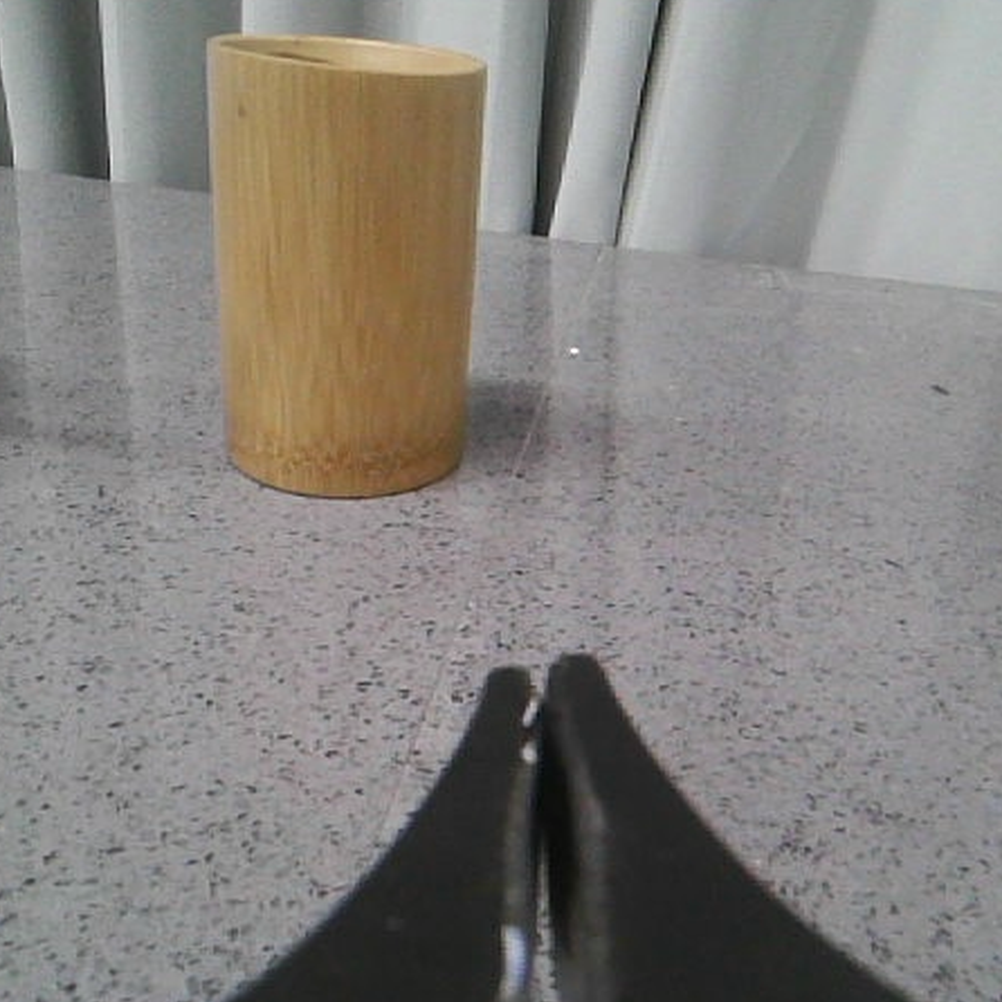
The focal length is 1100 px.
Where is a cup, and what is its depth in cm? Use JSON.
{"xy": [347, 142], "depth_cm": 29.7}
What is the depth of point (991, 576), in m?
0.340
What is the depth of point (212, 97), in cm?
31.2
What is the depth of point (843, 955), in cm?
6.5
